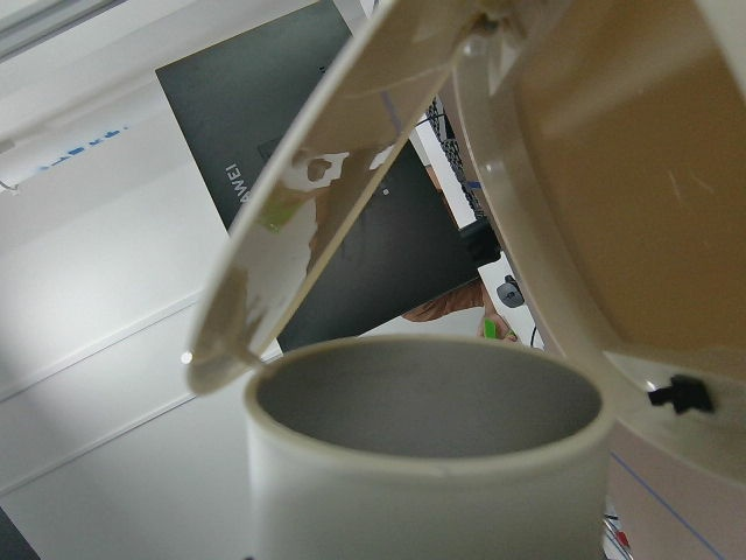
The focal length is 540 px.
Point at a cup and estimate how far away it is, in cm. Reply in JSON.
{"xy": [417, 448], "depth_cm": 15.5}
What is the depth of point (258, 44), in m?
0.88
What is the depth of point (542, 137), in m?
0.17
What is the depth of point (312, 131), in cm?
11.1
